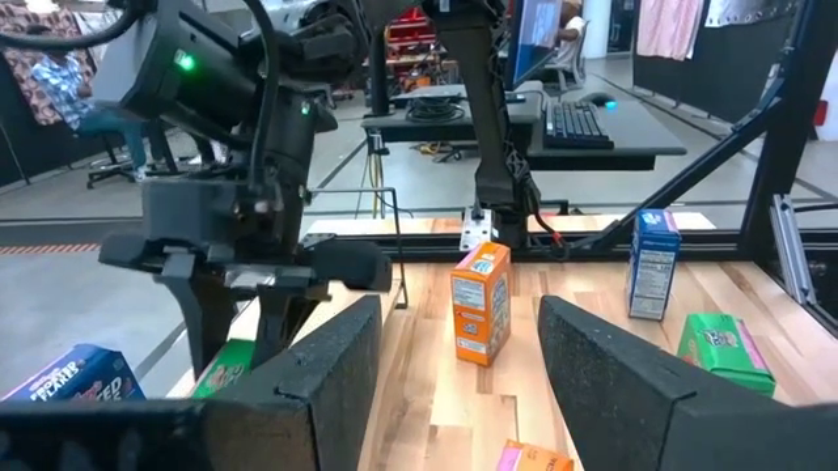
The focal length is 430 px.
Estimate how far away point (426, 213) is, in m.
2.96
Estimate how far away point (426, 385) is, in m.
0.47
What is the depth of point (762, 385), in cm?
29.1
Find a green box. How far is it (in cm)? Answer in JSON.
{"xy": [716, 347], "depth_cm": 31.6}
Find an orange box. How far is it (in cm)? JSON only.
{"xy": [481, 272], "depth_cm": 44.2}
